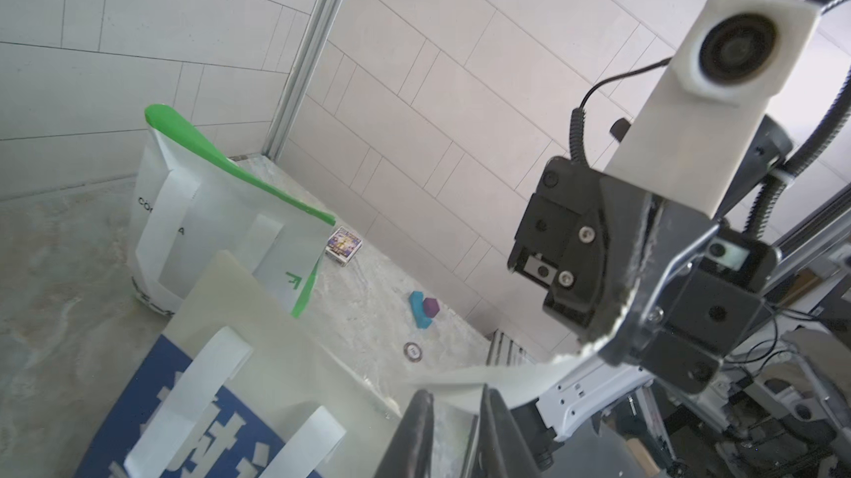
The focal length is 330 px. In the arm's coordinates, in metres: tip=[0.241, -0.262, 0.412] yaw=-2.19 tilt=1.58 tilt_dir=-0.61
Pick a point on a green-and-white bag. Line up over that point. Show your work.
Green-and-white bag: at (206, 209)
Going straight down, the gripper lands at: (449, 406)
Error right in the picture: about -0.185 m
Error up in the picture: about 0.241 m
Picture right, in the arm's axes = (cos(yaw), sin(yaw)) = (cos(-2.19), sin(-2.19)) = (-0.580, -0.814)
Picture up, in the arm's axes = (-sin(yaw), cos(yaw)) = (0.814, -0.580)
Move = error right * picture right + error up * picture up = -0.185 * (-0.580, -0.814) + 0.241 * (0.814, -0.580) = (0.303, 0.011) m
Target = tip + move = (0.241, -0.262) + (0.303, 0.011) = (0.544, -0.251) m
Distance to move = sqrt(0.303^2 + 0.011^2) = 0.303 m
Lined up to begin with (within 0.02 m)? 0.303 >= 0.02, so no
